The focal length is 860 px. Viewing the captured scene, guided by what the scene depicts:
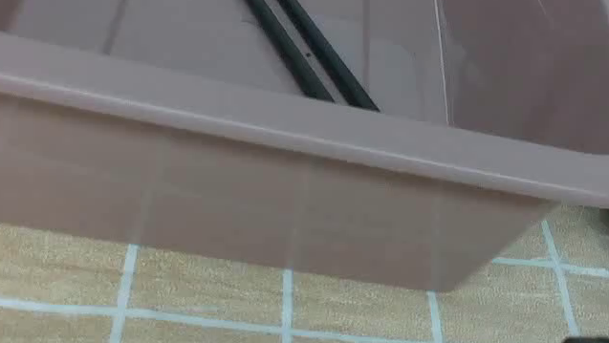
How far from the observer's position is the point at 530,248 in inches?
11.94

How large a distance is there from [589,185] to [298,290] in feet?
0.33

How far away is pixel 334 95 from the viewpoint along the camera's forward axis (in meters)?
0.33

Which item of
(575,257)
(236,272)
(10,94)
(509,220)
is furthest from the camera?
(575,257)

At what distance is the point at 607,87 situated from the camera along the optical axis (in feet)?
0.80

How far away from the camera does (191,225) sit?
24.9 cm

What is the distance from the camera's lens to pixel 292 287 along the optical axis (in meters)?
0.27

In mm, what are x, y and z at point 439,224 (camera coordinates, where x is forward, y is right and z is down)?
(235, 37, 14)

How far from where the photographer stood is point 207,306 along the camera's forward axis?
255mm

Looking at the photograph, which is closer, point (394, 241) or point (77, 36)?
point (394, 241)

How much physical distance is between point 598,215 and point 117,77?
0.21 m

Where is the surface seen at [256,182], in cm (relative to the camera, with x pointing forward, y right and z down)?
(22.3, -1.2, 0.3)

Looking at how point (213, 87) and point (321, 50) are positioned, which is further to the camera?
point (321, 50)

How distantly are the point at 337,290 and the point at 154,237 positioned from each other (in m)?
0.06

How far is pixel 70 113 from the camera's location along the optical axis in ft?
0.67

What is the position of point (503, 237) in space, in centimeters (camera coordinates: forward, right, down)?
(24.0, 5.6, 1.9)

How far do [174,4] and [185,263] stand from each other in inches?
5.07

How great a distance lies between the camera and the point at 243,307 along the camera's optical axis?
258mm

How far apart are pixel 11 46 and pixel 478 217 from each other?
123mm

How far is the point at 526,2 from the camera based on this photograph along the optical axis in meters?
0.31

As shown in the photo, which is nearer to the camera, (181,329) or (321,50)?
(181,329)

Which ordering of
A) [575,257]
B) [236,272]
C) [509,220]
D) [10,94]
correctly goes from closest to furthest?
1. [10,94]
2. [509,220]
3. [236,272]
4. [575,257]

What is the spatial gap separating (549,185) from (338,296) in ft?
0.30
